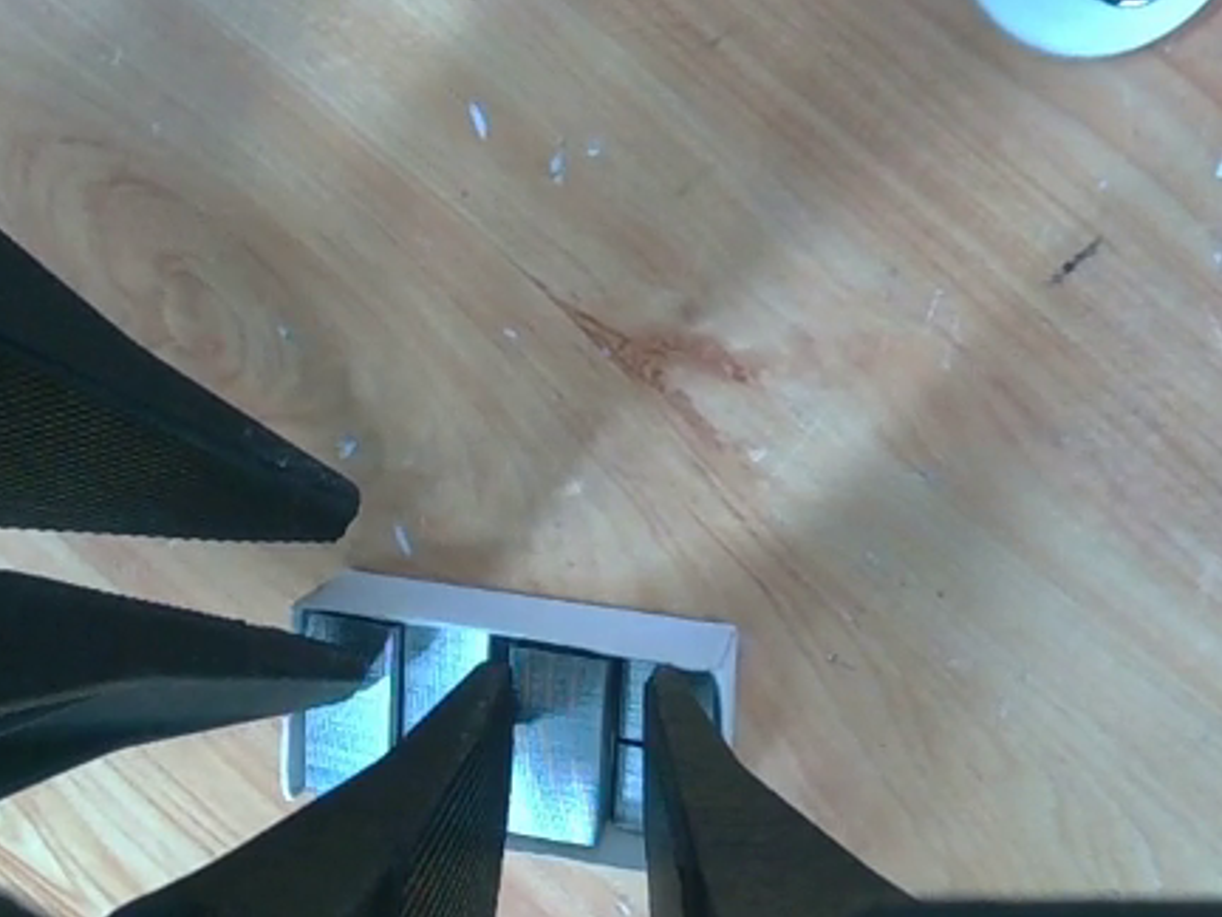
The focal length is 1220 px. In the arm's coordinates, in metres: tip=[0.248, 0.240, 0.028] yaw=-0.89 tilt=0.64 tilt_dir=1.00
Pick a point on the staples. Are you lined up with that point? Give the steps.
Staples: pixel (572, 742)
Spot straight below the gripper: (576, 687)
Error right in the picture ≈ 0.000 m
Error up in the picture ≈ -0.008 m
Picture right, in the arm's axes = (cos(yaw), sin(yaw)) = (cos(-0.89), sin(-0.89)) = (0.629, -0.777)
Picture up, in the arm's axes = (-sin(yaw), cos(yaw)) = (0.777, 0.629)
Move = error right × picture right + error up × picture up = 0.000 × (0.629, -0.777) + (-0.008) × (0.777, 0.629) = (-0.006, -0.005) m
Target = tip + move = (0.248, 0.240) + (-0.006, -0.005) = (0.242, 0.235) m
Distance to move = √((-0.006)² + (-0.005)²) = 0.008 m
Lined up (within 0.02 m)? 0.008 < 0.02, so yes
